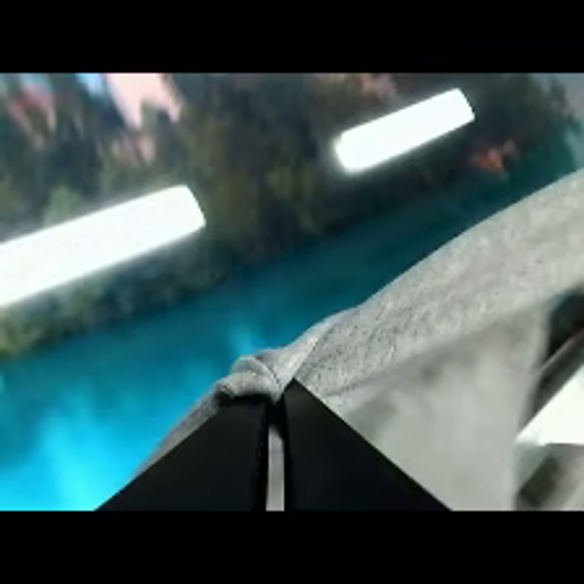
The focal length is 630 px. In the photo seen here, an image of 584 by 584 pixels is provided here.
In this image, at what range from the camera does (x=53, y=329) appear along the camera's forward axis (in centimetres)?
45.0

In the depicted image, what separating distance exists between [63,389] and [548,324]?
1.818 feet

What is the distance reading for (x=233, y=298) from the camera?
0.53 metres

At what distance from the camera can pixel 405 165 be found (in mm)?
679

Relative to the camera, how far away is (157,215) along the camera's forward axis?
512 millimetres

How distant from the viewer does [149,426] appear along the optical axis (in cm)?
47.1

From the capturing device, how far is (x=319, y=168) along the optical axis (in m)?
0.61

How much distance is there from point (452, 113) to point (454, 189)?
0.323 feet

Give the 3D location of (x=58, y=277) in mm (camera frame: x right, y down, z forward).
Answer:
(-156, -18, 459)

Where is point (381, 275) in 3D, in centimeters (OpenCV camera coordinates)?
(11.0, -2.7, 62.8)

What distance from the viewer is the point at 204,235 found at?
0.53m

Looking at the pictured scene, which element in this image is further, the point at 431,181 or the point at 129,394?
the point at 431,181

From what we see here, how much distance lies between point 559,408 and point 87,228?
523 mm

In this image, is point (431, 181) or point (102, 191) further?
point (431, 181)

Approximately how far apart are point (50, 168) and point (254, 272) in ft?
0.61

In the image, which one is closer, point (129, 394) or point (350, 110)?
point (129, 394)

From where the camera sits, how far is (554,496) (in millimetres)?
643

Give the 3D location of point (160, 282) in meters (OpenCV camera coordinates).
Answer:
(-0.089, -0.015, 0.500)

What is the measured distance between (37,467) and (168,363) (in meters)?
0.12

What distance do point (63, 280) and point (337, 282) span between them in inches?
10.02

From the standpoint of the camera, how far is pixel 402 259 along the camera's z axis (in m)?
0.65
